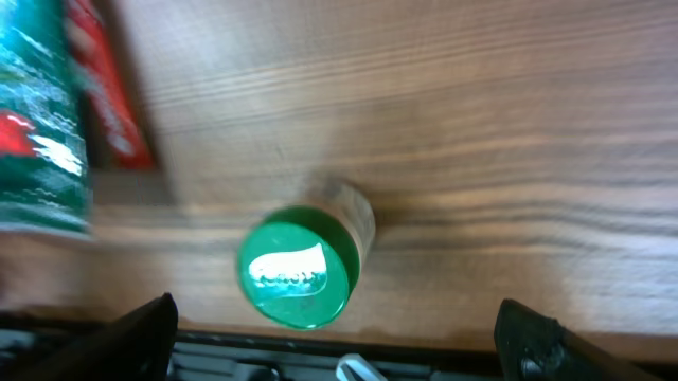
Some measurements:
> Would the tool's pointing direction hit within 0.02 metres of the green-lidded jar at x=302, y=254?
No
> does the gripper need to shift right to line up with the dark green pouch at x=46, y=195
No
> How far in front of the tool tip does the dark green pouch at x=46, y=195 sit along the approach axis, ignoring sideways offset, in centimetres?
15.5 centimetres
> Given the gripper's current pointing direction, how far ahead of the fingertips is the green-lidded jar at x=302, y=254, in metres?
0.070 metres
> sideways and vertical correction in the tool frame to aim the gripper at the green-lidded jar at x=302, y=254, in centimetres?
Left: 1.7 centimetres; down: 3.0 centimetres
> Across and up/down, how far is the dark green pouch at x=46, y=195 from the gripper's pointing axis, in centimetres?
Left: 21.7 centimetres; down: 3.8 centimetres
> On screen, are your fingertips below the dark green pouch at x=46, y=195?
Yes
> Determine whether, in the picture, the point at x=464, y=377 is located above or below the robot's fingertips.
Below
